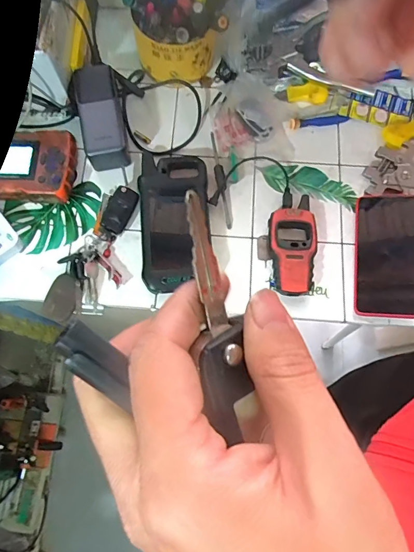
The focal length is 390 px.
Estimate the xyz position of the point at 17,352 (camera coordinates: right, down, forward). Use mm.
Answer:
(-543, 220, 1113)

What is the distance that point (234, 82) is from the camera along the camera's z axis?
557 millimetres

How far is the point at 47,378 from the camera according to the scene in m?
1.108

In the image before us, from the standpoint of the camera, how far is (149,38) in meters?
0.491

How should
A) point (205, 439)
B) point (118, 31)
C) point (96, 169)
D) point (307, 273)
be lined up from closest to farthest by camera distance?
point (205, 439) < point (307, 273) < point (96, 169) < point (118, 31)

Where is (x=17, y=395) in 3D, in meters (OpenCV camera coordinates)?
(-0.510, 0.321, 1.045)

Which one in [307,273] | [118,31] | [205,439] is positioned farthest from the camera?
[118,31]

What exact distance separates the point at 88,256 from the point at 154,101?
24.9 cm

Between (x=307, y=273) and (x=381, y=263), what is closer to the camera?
(x=307, y=273)

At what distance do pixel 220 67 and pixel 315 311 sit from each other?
37.2 cm

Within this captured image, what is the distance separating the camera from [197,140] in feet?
1.774

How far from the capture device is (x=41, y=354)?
1.134 meters

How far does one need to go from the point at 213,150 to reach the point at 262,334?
1.516ft

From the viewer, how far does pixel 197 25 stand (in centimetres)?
47.6

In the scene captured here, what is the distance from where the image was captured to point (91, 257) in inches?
19.00

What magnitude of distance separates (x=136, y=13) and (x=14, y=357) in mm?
948

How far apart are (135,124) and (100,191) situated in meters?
0.116

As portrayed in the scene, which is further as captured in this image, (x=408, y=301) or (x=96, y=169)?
(x=408, y=301)

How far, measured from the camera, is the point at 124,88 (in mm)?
546

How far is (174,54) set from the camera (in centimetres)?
50.5

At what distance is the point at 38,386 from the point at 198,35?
38.60 inches

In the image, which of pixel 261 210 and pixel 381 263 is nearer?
pixel 261 210

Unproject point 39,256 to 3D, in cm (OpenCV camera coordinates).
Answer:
(-21.5, -2.5, 49.8)
